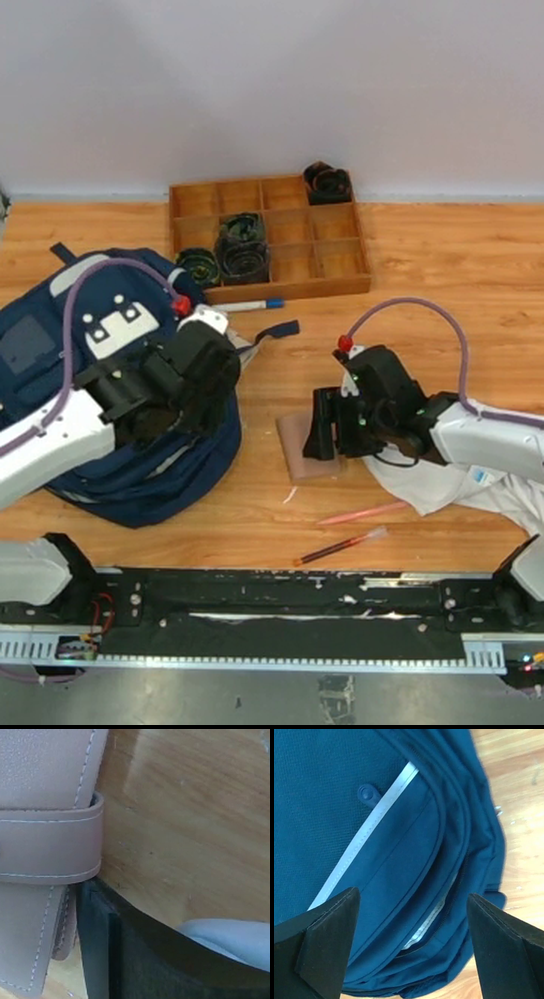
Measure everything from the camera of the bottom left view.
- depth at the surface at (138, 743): 13.3 cm
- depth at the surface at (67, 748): 11.7 cm
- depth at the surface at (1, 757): 12.0 cm
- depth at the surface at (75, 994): 17.2 cm
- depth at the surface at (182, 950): 9.0 cm
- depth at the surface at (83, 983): 16.9 cm
